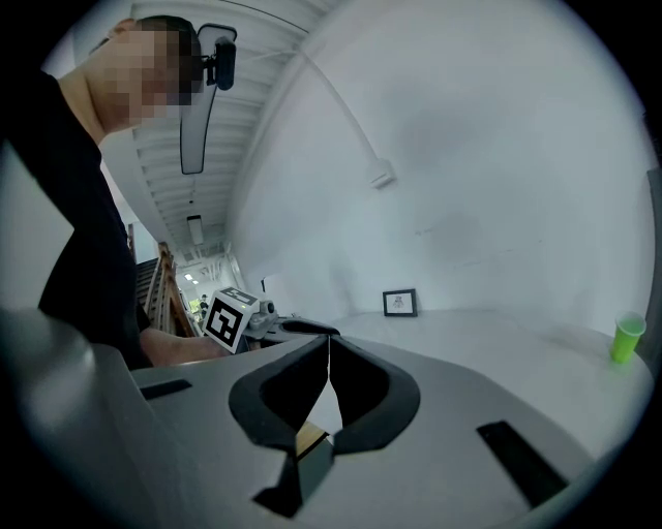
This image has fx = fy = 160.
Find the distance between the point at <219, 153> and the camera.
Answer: 1323 millimetres
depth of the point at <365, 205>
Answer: 648 millimetres
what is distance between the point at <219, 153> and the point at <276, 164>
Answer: 982 millimetres
